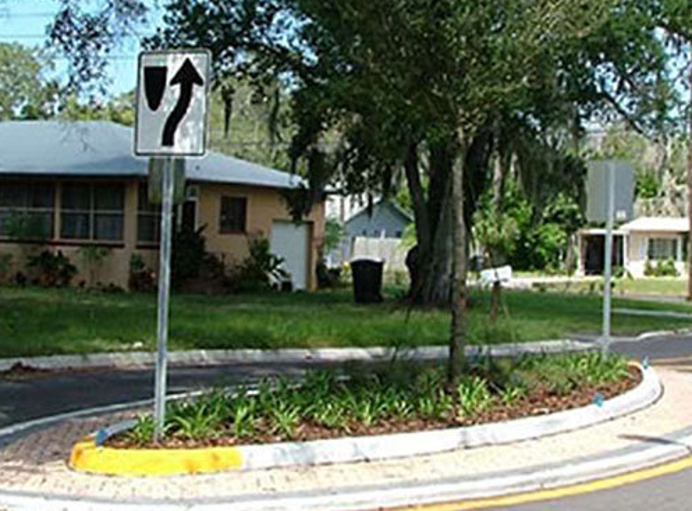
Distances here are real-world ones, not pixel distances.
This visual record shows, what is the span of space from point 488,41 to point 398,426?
11.5ft

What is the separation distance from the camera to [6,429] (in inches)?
493

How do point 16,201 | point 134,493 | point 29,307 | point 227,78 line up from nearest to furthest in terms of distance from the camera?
point 134,493 < point 29,307 < point 227,78 < point 16,201

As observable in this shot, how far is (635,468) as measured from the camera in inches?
437

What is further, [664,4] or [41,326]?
[664,4]

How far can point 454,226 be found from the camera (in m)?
12.9

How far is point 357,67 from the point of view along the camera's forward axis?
44.3ft

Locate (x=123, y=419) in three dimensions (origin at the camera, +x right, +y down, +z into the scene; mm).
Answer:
(-1990, 1466, 12468)

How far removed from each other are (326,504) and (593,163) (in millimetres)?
8953

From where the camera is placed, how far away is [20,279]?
37469 millimetres

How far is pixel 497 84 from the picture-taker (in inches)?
487

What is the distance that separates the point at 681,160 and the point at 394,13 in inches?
2603

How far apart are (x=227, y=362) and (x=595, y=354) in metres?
5.84

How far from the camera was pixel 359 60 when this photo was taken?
41.8 ft

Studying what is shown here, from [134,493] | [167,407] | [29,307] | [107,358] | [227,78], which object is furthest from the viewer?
[227,78]

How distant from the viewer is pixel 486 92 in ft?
40.6

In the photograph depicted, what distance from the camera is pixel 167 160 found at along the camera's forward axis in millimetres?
10966

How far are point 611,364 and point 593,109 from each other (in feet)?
48.0

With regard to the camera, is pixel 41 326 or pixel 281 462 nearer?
pixel 281 462

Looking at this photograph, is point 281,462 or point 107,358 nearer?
point 281,462

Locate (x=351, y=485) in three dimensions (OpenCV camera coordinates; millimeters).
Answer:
(45, 1636, 9850)

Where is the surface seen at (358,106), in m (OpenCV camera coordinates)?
(0.22, -2.59, 23.61)

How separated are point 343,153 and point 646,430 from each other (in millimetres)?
20695
